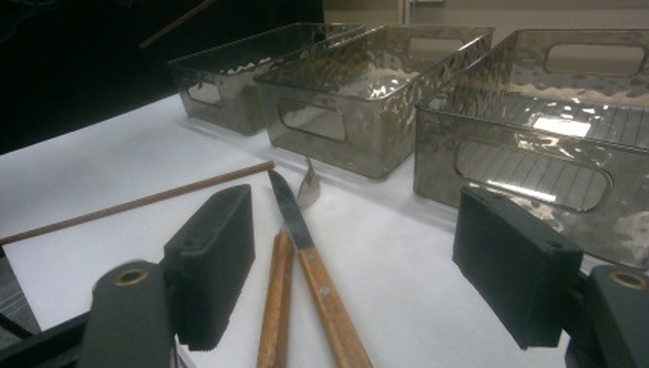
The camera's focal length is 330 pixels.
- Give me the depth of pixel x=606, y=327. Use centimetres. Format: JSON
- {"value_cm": 5.4}
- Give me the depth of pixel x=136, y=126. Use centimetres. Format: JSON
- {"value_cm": 47.6}
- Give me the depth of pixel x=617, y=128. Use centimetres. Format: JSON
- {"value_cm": 32.7}
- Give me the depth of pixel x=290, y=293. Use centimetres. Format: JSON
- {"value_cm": 20.2}
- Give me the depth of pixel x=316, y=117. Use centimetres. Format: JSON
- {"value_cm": 32.7}
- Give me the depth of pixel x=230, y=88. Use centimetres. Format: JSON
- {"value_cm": 37.6}
